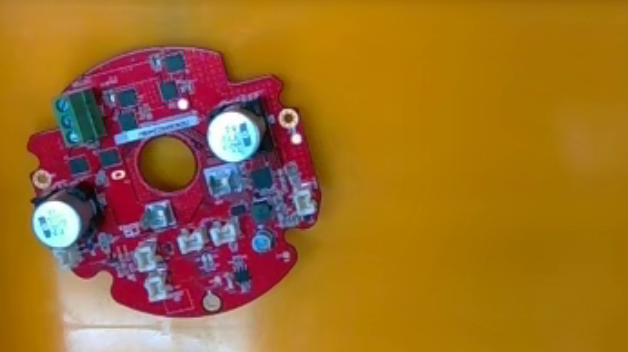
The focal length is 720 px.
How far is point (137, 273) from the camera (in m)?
0.239
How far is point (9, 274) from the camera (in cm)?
25.8
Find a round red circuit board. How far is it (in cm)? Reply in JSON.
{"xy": [171, 180], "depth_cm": 23.4}
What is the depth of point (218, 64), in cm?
22.2
